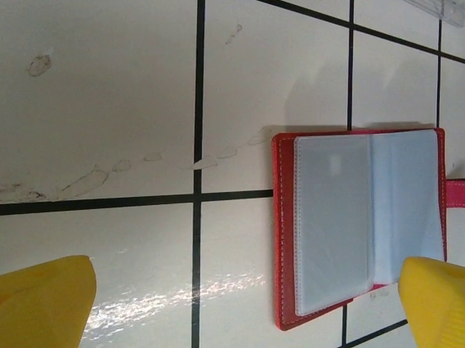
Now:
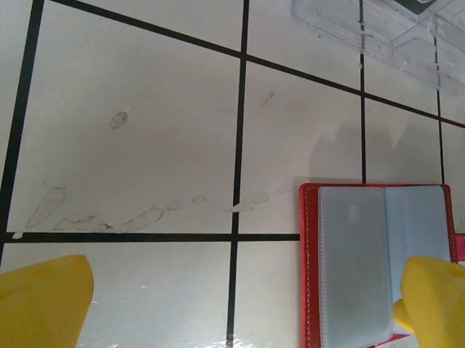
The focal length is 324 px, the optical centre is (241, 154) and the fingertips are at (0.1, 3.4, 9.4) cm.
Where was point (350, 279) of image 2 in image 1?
[329, 235]
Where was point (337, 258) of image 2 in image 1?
[315, 214]
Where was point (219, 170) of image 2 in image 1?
[175, 122]
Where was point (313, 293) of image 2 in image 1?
[288, 251]
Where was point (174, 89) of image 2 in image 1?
[111, 24]
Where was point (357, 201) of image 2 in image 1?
[339, 151]
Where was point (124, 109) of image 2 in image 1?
[46, 51]
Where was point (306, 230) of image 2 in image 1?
[280, 186]
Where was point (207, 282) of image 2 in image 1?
[167, 247]
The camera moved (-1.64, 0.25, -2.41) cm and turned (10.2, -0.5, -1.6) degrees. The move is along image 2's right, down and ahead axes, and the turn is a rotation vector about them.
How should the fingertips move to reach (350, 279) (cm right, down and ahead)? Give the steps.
Match in image 1: (329, 235)
Lens distortion: small
Without the rotation = (329, 235) rotated by (-10.2, 0.5, 1.6) degrees = (335, 303)
Disparity in y = 303 - 279 = 24 px
Pixels from centre = 303 - 154 = 149 px
Depth = (focal length * move down - pixels from centre * move ahead) / disparity = (324 * 0.25 - 149 * (-2.41)) / 24 = (81 - (-359.09)) / 24 = 440.09 / 24 = 18.3 cm
Right of the camera = (x - centre x) * depth / focal length = (350 - 241) * 18.3 / 324 = 6.2 cm
Down from the camera = (y - centre y) * depth / focal length = (279 - 154) * 18.3 / 324 = 7.1 cm
From the fingertips = (right, down, depth) - fingertips = (6.2, 7.1, 18.3) - (0.1, 3.4, 9.4) = (6.1, 3.7, 8.9) cm
Would the fingertips close on that exact spot? no
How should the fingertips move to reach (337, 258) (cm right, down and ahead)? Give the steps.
Match in image 1: (315, 214)
Lens distortion: small
Without the rotation = (315, 214) rotated by (-10.2, 0.5, 1.6) degrees = (319, 279)
Disparity in y = 279 - 258 = 21 px
Pixels from centre = 279 - 154 = 125 px
Depth = (focal length * move down - pixels from centre * move ahead) / disparity = (324 * 0.25 - 125 * (-2.41)) / 21 = (81 - (-301.25)) / 21 = 382.25 / 21 = 18.2 cm
Right of the camera = (x - centre x) * depth / focal length = (337 - 241) * 18.2 / 324 = 5.4 cm
Down from the camera = (y - centre y) * depth / focal length = (258 - 154) * 18.2 / 324 = 5.8 cm
From the fingertips = (right, down, depth) - fingertips = (5.4, 5.8, 18.2) - (0.1, 3.4, 9.4) = (5.3, 2.4, 8.8) cm
Would the fingertips close on that exact spot? no
